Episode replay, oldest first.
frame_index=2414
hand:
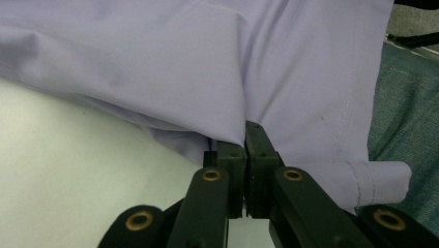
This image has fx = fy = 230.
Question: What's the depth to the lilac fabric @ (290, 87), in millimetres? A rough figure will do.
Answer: 123 mm

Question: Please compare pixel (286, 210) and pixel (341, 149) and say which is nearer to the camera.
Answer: Pixel (286, 210)

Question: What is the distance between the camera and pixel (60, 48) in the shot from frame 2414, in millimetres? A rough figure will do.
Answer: 97 mm

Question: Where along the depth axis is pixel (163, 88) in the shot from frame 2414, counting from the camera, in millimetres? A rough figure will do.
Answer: 96 mm

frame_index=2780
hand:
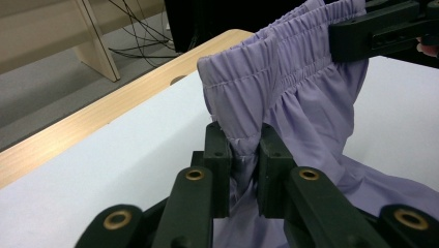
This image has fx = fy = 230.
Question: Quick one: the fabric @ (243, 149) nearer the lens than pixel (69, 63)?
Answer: Yes

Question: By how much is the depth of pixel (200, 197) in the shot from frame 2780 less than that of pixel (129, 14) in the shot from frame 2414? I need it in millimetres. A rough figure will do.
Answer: 58 mm

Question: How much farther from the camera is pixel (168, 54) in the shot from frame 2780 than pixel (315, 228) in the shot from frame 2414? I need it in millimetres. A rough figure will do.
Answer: 1788 mm

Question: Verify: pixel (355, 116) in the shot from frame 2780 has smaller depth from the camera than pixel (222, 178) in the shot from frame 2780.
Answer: No

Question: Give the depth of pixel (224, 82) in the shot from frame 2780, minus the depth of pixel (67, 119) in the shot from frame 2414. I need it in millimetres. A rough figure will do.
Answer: -44 mm

